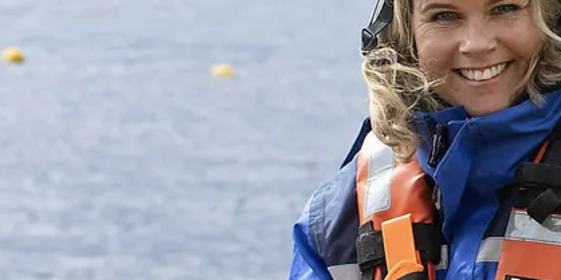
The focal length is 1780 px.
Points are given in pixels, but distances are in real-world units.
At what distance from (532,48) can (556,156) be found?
0.22 meters

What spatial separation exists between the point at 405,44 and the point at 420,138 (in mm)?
193

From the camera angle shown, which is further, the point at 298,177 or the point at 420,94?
the point at 298,177

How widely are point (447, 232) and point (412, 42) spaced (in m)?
0.39

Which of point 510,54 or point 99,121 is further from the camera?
point 99,121

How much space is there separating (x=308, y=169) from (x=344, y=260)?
49.0ft

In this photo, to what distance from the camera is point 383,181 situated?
3509 mm

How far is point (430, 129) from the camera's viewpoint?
3.45 m

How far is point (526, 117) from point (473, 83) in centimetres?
14

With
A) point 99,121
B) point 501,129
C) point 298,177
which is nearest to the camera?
point 501,129

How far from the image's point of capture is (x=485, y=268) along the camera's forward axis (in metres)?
3.32

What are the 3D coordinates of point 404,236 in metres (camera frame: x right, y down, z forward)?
(0.24, 0.18, 3.37)

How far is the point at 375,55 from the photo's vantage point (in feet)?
11.6

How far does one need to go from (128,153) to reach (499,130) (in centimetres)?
1627

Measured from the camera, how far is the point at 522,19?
337cm

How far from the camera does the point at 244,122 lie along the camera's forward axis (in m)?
21.8

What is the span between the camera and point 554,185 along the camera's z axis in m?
3.22

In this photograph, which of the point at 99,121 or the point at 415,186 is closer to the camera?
the point at 415,186

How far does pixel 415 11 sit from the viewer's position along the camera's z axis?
346 cm

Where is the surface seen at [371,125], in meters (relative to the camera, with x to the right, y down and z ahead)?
(0.18, -0.03, 3.61)

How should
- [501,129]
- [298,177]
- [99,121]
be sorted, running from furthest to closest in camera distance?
[99,121]
[298,177]
[501,129]

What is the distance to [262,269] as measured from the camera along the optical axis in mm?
13830

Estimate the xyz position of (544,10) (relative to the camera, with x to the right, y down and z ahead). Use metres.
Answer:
(0.51, -0.25, 3.39)
